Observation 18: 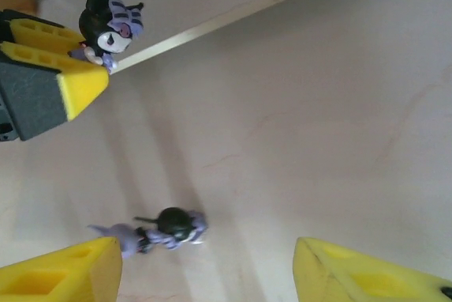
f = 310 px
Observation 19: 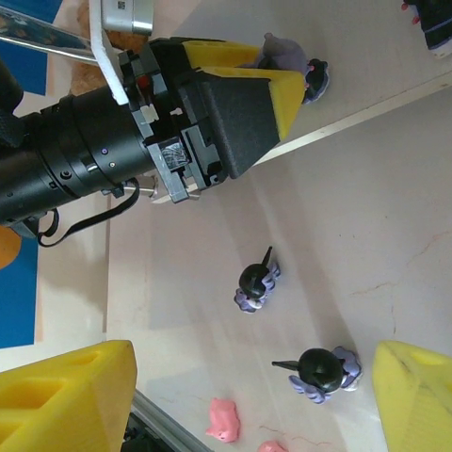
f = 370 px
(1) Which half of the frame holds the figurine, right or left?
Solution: right
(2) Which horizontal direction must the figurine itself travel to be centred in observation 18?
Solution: right
